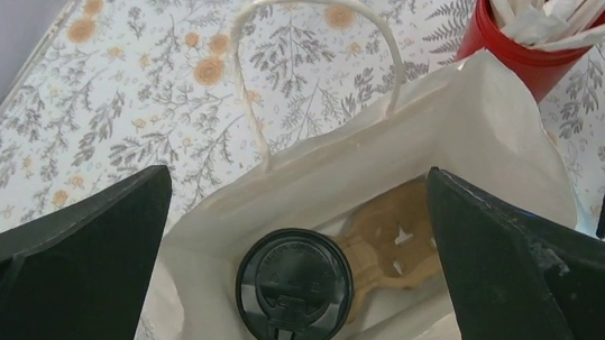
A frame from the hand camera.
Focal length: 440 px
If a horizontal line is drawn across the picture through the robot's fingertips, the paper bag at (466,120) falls above it.
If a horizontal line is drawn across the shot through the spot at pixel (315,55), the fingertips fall below it.
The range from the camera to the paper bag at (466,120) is 29.1 cm.
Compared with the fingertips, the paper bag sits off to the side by 11.0 cm to the right.
